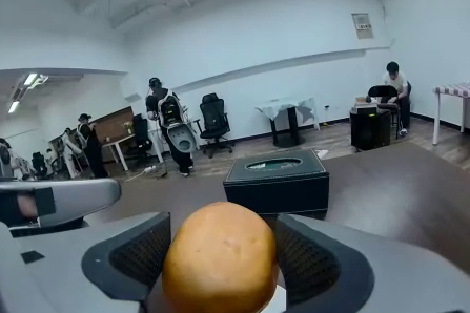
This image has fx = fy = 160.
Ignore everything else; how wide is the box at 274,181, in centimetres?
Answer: 14.8 cm
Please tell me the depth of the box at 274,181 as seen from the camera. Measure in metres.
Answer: 0.295 m
